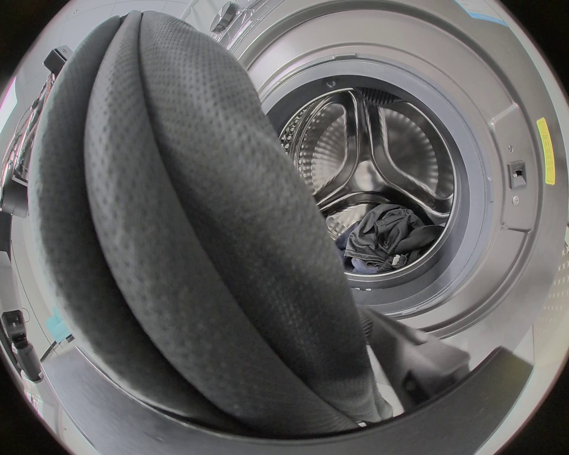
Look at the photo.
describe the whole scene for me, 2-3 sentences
A wide, round fisheye view looks into the open door of a front-loading washer with a shiny metal drum. Some dark crumpled clothing lies at the bottom of the drum. A large piece of grey textured fabric fills much of the left side, close to the camera.
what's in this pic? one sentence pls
A gripper holds a piece of dark grey textured fabric in front of an open front-loading washing machine.
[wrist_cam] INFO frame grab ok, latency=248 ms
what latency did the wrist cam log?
The logged latency was 248 ms.
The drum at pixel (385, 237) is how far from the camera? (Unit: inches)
10.5 inches
